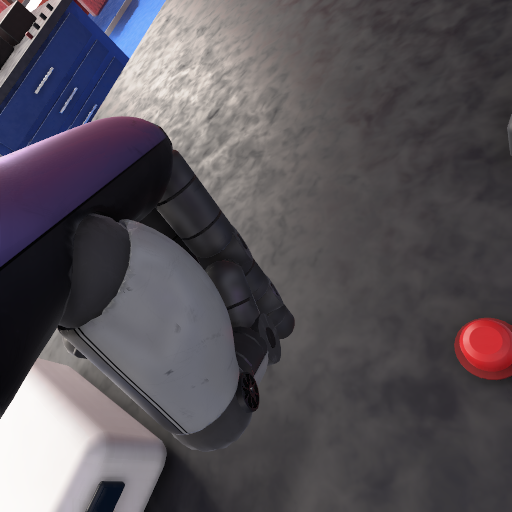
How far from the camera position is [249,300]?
222 mm

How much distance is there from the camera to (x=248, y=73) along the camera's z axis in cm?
97.1

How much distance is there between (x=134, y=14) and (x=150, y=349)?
5.789 meters

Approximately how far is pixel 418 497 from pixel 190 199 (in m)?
0.400

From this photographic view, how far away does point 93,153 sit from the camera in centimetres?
14.2

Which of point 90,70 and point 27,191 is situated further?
point 90,70

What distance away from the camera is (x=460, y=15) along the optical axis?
67.2 cm

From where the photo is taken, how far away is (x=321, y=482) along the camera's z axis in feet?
1.536

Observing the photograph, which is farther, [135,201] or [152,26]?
[152,26]

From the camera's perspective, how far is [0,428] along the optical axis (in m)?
0.618

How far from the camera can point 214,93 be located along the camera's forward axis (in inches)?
40.19

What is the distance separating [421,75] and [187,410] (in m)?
0.699

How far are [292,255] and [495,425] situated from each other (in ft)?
1.152

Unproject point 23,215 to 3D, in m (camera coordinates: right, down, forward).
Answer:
(-0.061, -0.011, 0.103)

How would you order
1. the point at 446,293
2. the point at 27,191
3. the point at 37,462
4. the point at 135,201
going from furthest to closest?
the point at 37,462, the point at 446,293, the point at 135,201, the point at 27,191

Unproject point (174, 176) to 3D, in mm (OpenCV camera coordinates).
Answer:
(-44, -43, 211)

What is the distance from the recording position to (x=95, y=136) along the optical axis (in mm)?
152

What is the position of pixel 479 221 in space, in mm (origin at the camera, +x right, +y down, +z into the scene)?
(285, -44, 501)

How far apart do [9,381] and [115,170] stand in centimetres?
8.2

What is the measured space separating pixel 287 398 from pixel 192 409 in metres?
0.421

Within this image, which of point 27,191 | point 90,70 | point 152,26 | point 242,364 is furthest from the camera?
point 90,70

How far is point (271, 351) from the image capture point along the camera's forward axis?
0.723ft

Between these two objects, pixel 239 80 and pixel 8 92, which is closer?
pixel 239 80
